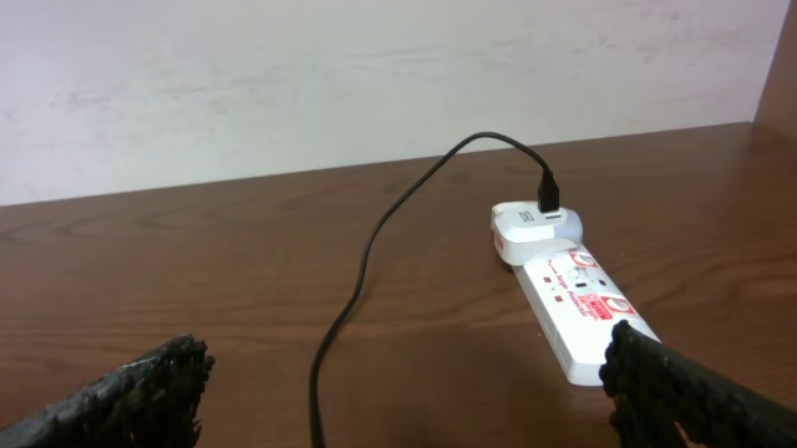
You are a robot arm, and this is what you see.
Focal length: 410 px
if the hand moves 9.6cm straight ahead, does it still fall short of the socket near (567, 293)
Answer:
Yes.
Where is the socket near (567, 293) left-right relative to the gripper fingers, and how far, in cm? Tell me briefly.
Answer:
Close to 13.0cm to the right.
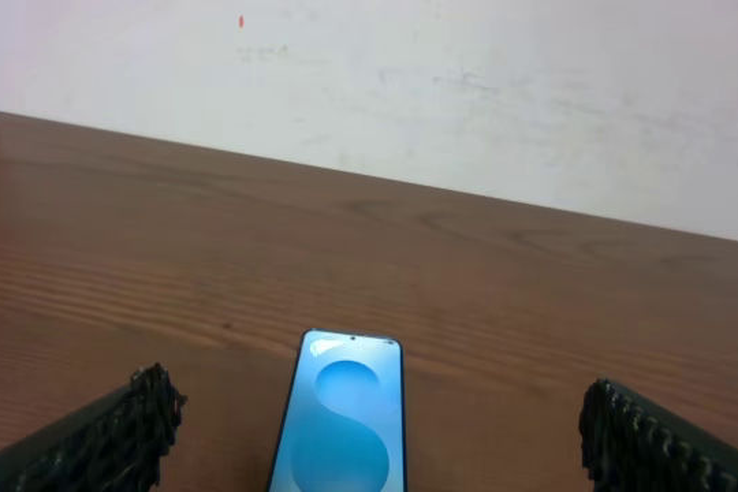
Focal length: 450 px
if the hand moves 20cm straight ahead, does it still fall short of the phone near (343, 420)
Answer:
No.
Where is the phone near (343, 420) left-right relative to the gripper fingers, and how far, in cm? Tell me briefly.
Answer:
Close to 2.1cm to the left.
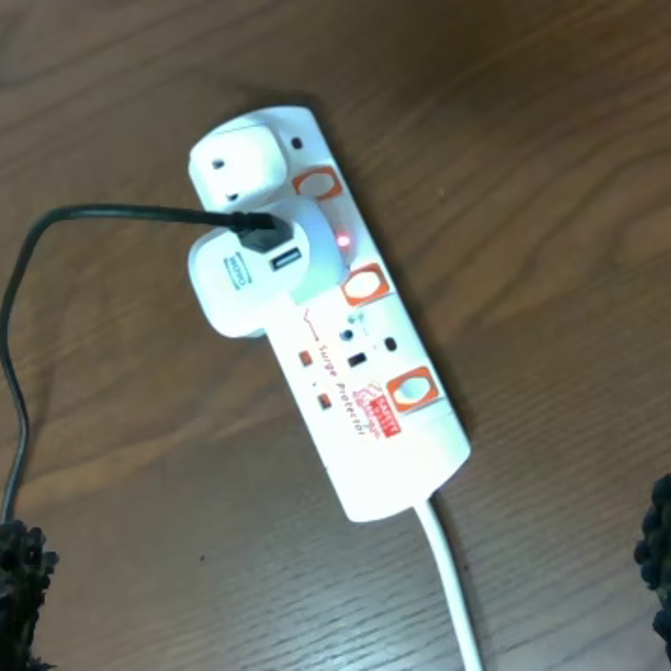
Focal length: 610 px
if the hand moves 40cm straight ahead, does it still fall short of the socket near (353, 355)
Answer:
No.
Where is the socket near (353, 355) left-right relative to the gripper fingers, and how far, in cm? Tell me briefly.
Answer:
Close to 1.5cm to the right.
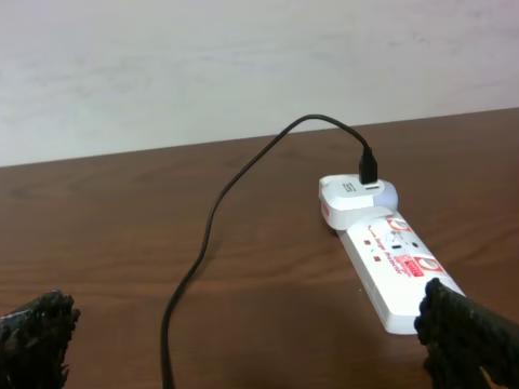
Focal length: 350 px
if the hand moves 33cm straight ahead, does it still fall short of the power strip
Answer:
No.
Where is the power strip left-right relative to the gripper fingers, and how far, in cm? Tell me briefly.
Answer:
Close to 13.1cm to the right.
